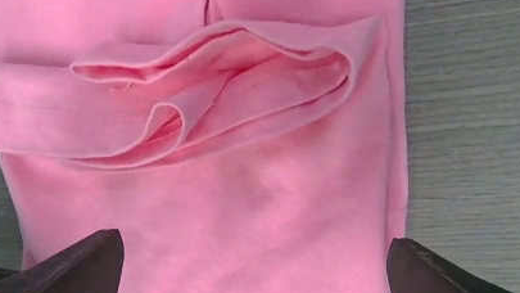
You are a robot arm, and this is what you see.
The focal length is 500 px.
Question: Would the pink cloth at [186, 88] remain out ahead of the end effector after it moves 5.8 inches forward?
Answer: nope

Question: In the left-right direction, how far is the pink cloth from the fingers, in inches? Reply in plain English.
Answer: 1.1 inches left, roughly.

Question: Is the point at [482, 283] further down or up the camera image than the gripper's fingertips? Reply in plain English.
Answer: In the camera image, the point at [482, 283] appears further down.

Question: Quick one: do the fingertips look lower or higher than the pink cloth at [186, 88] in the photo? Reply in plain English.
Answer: In the photo, the fingertips appear lower than the pink cloth at [186, 88].

